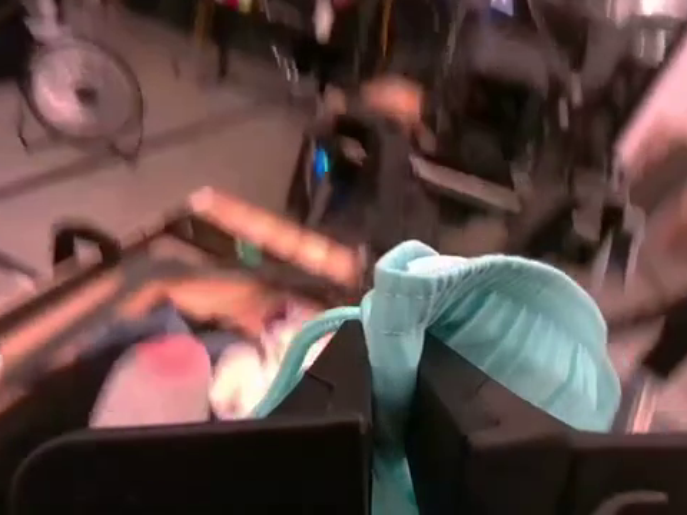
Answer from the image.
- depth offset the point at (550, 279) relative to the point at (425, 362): 2.9cm
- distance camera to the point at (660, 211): 204.4cm
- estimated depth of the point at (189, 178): 279.7cm
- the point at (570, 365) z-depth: 11.6cm
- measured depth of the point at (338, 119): 189.6cm
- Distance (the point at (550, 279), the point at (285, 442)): 9.3cm
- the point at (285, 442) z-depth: 3.6cm
